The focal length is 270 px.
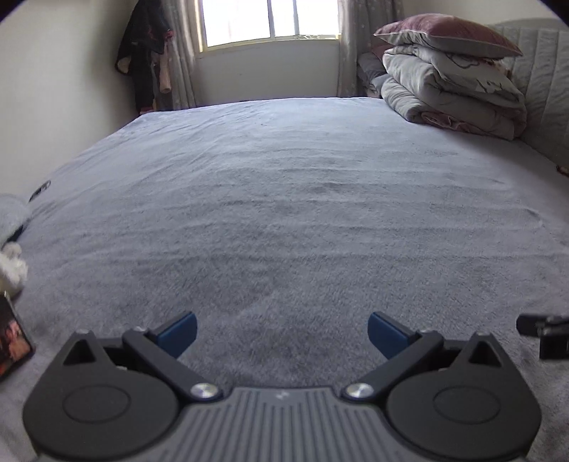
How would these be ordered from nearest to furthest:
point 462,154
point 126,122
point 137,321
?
point 137,321 < point 462,154 < point 126,122

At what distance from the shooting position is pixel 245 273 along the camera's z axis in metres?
0.24

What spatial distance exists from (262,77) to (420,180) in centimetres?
224.5

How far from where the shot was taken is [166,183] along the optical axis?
440 mm

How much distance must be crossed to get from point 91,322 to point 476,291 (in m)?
0.36

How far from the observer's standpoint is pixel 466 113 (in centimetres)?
65.5

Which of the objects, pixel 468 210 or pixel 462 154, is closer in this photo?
pixel 468 210

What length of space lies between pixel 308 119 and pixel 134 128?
92.1 cm

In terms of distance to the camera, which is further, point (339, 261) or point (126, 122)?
point (126, 122)

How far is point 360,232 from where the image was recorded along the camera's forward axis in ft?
0.90

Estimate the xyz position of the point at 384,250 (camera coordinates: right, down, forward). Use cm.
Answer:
(10.0, 0.0, 24.7)

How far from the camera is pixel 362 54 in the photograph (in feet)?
5.66

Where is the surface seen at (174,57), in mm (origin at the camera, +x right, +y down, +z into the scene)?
(-923, -1662, 1706)

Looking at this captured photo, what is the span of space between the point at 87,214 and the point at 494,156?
0.94m

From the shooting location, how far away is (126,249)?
28.5 cm

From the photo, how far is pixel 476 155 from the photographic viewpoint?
0.50 metres

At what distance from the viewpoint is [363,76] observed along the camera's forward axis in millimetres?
1808

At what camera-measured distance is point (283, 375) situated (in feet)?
0.52

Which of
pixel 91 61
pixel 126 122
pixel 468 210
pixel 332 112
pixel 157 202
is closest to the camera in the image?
pixel 468 210

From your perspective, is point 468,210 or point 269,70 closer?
point 468,210

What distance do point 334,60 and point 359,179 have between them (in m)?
2.22

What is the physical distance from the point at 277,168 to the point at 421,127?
564 millimetres

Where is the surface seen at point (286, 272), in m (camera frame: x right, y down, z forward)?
(0.004, 0.020, 0.235)
